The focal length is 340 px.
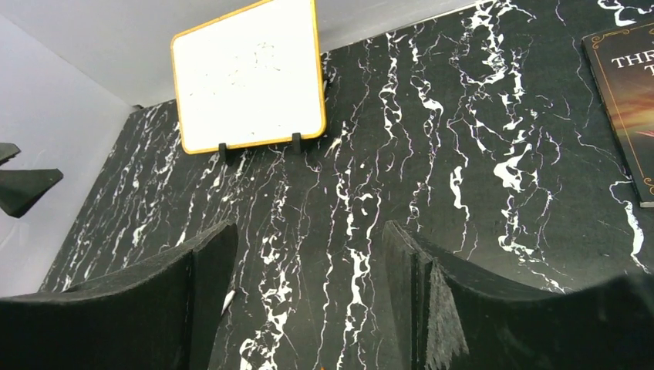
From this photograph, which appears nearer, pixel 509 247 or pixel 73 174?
pixel 509 247

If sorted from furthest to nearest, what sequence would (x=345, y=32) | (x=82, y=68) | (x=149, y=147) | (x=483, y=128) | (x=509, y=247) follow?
(x=82, y=68) > (x=149, y=147) > (x=345, y=32) > (x=483, y=128) > (x=509, y=247)

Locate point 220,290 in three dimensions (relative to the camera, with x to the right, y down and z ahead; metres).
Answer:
(-0.039, 0.037, 0.121)

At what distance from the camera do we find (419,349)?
94 millimetres

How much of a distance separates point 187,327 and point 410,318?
6.5cm

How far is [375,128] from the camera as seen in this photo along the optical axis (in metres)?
0.463

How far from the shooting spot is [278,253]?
1.446ft

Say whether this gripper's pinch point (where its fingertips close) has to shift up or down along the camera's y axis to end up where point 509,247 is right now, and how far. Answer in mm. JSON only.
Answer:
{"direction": "down", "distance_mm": 39}

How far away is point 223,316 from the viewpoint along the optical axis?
17.08 inches

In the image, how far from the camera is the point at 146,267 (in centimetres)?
9.0

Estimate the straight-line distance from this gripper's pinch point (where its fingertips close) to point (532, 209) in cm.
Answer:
27.1

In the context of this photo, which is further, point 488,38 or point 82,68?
point 82,68

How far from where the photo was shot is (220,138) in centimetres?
55.8

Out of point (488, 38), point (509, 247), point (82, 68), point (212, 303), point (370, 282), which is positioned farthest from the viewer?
point (82, 68)

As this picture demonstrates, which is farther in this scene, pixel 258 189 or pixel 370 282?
pixel 258 189

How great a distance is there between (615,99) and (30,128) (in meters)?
1.006

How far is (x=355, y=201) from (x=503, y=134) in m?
0.186

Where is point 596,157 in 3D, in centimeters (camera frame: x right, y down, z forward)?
(25.9, -3.0, 31.8)

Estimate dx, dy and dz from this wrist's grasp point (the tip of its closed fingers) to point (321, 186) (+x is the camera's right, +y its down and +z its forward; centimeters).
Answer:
(0.0, -1.9, 31.1)

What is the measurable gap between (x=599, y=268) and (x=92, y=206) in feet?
2.880

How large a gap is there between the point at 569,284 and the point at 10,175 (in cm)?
64.9

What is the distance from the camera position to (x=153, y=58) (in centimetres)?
73.6

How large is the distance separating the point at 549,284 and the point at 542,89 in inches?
8.66

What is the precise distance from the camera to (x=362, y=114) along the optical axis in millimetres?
488

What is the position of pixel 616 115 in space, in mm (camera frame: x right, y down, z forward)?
(280, -71, 320)

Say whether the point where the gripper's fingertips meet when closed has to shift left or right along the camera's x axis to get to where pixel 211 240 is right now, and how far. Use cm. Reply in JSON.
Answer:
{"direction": "left", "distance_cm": 3.1}

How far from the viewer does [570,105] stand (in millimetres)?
353
